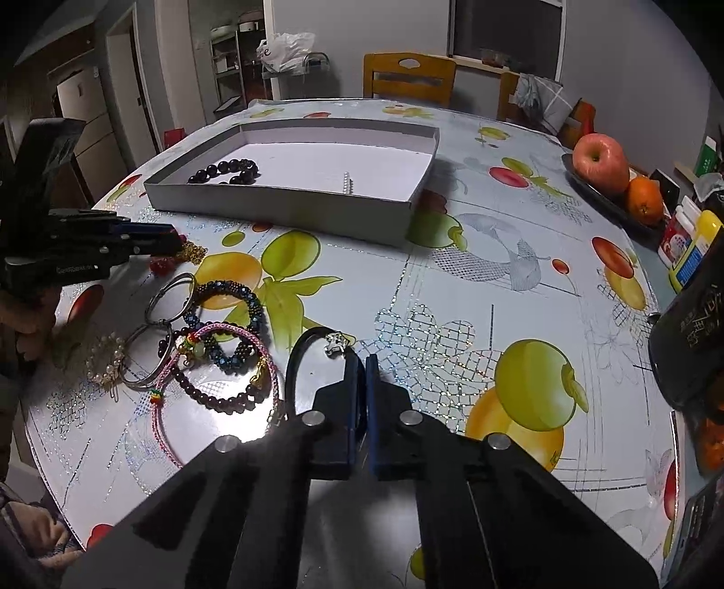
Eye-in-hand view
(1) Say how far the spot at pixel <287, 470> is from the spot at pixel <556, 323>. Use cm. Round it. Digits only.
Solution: 17
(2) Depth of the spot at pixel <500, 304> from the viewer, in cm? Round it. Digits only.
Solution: 16
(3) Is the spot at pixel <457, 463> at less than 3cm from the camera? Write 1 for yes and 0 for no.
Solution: 0
